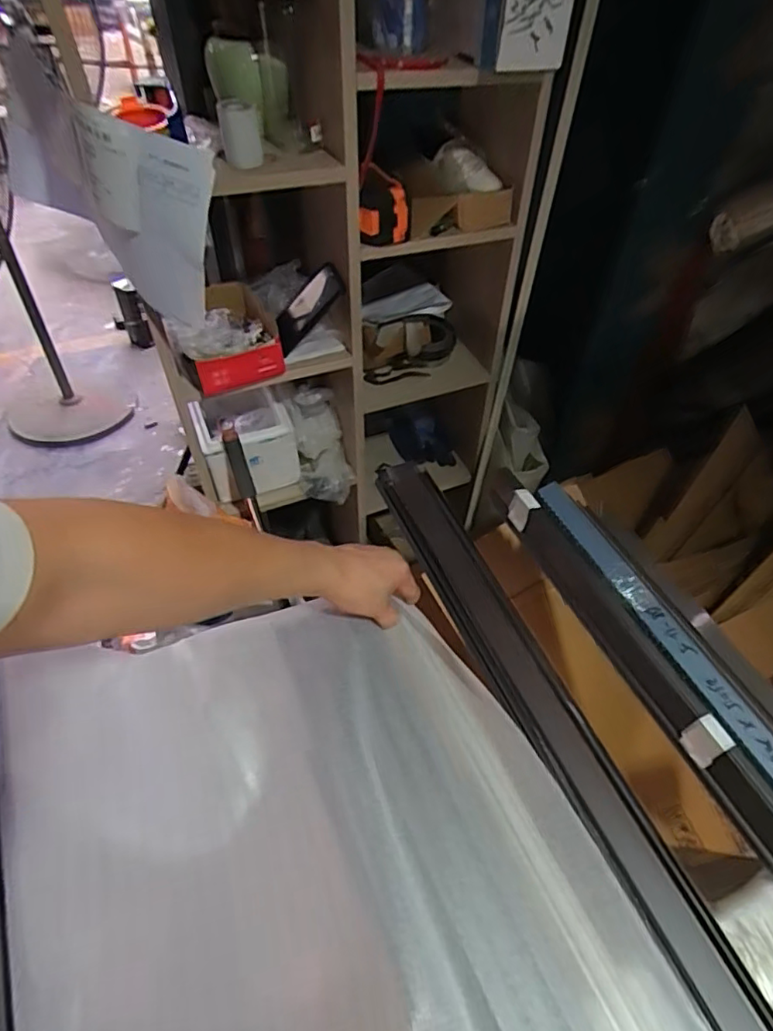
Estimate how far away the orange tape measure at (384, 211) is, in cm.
84.8
